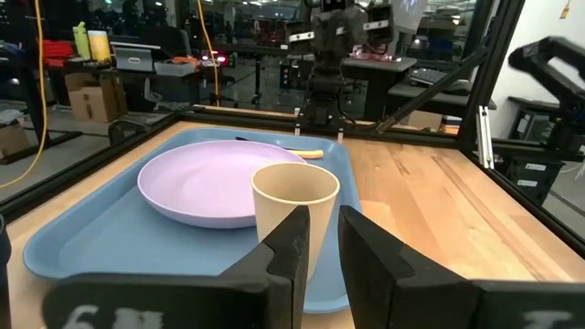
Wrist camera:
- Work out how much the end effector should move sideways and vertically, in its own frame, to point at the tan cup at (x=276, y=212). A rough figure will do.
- 3 cm to the left, then 7 cm down
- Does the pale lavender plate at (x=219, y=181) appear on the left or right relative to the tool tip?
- left
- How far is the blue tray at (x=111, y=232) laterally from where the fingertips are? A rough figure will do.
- 24 cm to the left
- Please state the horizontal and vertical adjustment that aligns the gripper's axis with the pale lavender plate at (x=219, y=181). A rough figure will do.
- 14 cm to the left, then 14 cm down
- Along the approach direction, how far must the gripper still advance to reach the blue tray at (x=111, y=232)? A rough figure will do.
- about 22 cm
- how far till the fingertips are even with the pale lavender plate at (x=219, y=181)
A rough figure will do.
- about 37 cm
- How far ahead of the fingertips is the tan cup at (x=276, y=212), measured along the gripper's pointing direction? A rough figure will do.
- about 13 cm
